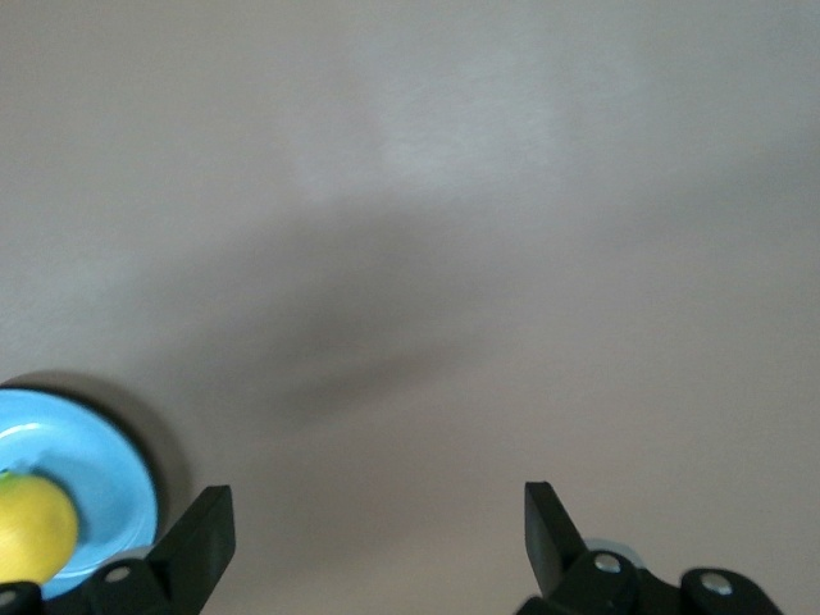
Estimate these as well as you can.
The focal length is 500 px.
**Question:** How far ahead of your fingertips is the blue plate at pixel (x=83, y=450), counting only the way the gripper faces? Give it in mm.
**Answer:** About 230 mm.

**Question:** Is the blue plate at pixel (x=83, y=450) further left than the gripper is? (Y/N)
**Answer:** Y.

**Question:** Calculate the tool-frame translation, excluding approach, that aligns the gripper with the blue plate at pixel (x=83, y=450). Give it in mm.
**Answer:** To center the blue plate at pixel (x=83, y=450) on the tool axis, the gripper moves 254 mm to the left and 82 mm down.

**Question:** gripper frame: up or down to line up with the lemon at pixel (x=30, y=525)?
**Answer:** To aim directly at the lemon at pixel (x=30, y=525), the end effector must shift, in its own frame, down.

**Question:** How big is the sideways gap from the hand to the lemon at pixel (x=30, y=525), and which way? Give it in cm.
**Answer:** 27 cm to the left to line up with the lemon at pixel (x=30, y=525).

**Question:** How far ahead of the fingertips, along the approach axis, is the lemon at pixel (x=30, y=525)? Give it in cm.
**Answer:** About 19 cm, forward only.

